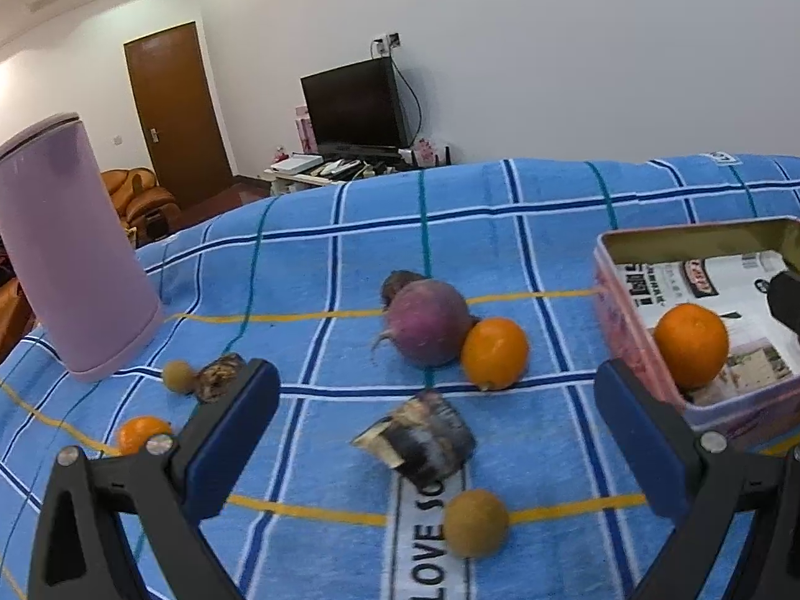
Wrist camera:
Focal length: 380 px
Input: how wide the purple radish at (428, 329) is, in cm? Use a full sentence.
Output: The estimated width of the purple radish at (428, 329) is 4.7 centimetres.
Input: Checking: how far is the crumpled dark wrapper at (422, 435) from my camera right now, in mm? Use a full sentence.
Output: In this image, the depth of the crumpled dark wrapper at (422, 435) is roughly 144 millimetres.
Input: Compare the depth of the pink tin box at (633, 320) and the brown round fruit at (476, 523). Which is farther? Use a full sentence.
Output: Seen from the camera, of the pink tin box at (633, 320) and the brown round fruit at (476, 523) the further one is the pink tin box.
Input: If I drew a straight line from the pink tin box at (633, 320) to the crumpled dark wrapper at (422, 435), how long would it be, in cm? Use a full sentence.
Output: In the real scene, the pink tin box at (633, 320) and the crumpled dark wrapper at (422, 435) are separated by 11.4 centimetres, point to point.
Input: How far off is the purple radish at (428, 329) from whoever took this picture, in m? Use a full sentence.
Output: In camera coordinates, the purple radish at (428, 329) has a depth of 0.204 metres.
